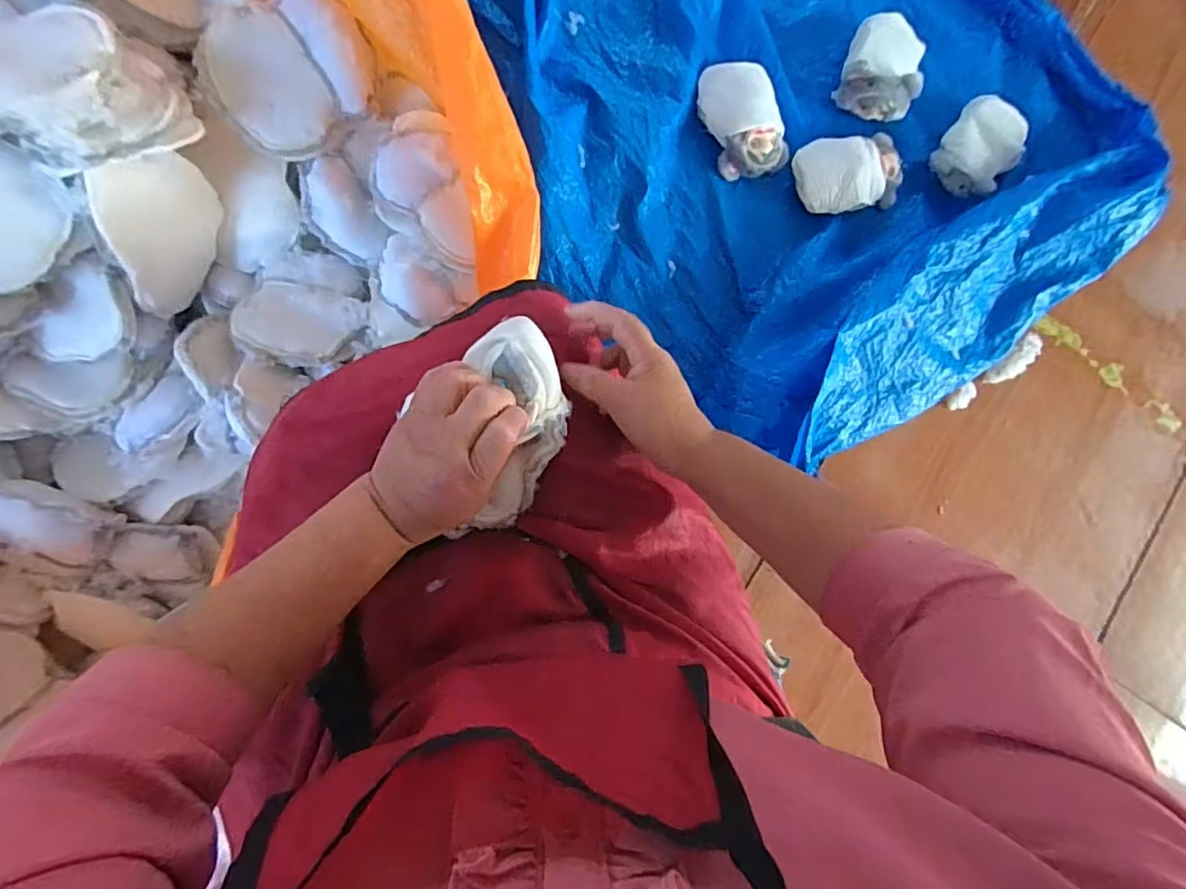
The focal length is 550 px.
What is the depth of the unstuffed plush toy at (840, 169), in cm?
88.7
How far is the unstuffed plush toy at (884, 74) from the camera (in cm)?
88.9
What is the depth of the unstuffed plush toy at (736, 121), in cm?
87.2
